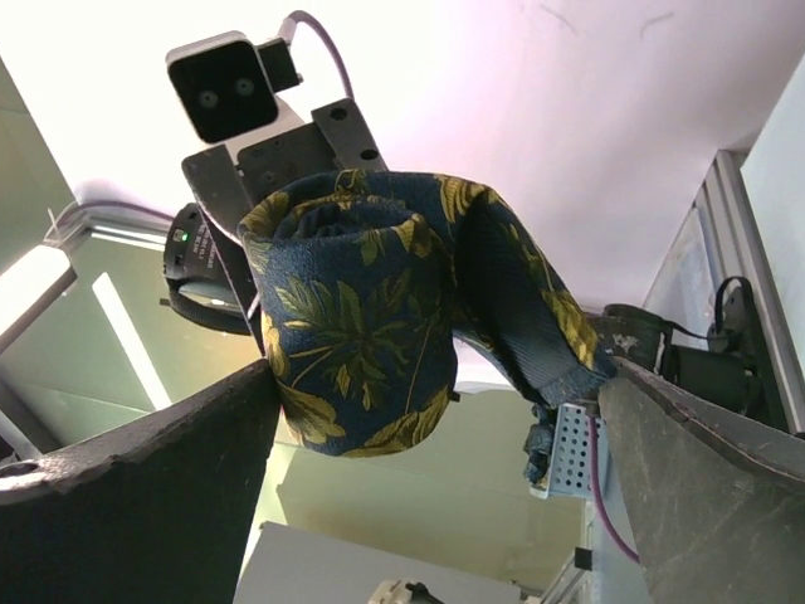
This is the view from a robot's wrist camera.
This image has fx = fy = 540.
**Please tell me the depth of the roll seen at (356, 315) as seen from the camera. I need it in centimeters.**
About 12.5 centimeters

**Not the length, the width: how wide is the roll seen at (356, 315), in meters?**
About 0.072 meters

